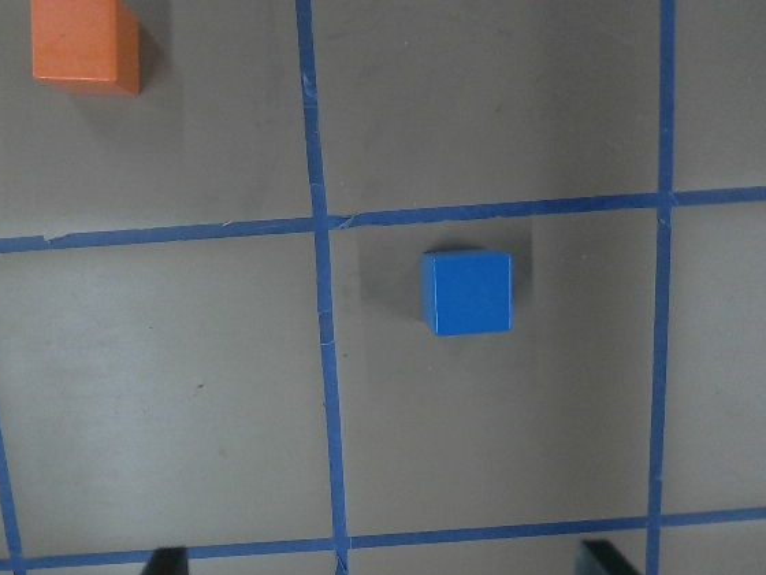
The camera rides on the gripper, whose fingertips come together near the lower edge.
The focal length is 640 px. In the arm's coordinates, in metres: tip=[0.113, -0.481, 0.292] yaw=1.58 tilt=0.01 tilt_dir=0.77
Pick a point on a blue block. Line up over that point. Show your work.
Blue block: pixel (467, 284)
Going straight down, the gripper lands at: (345, 360)
Offset right in the image: about 0.075 m
Offset up in the image: about 0.055 m
Image right, in the arm's axes = (cos(yaw), sin(yaw)) = (cos(1.58), sin(1.58)) = (-0.009, 1.000)
Image up, in the arm's axes = (-sin(yaw), cos(yaw)) = (-1.000, -0.009)
Move = offset right * image right + offset up * image up = 0.075 * (-0.009, 1.000) + 0.055 * (-1.000, -0.009) = (-0.056, 0.075) m
Goal = tip + move = (0.113, -0.481) + (-0.056, 0.075) = (0.057, -0.406) m
Length of the move = sqrt((-0.056)^2 + 0.075^2) = 0.094 m
Lined up already (within 0.02 m)? 0.094 >= 0.02, so no
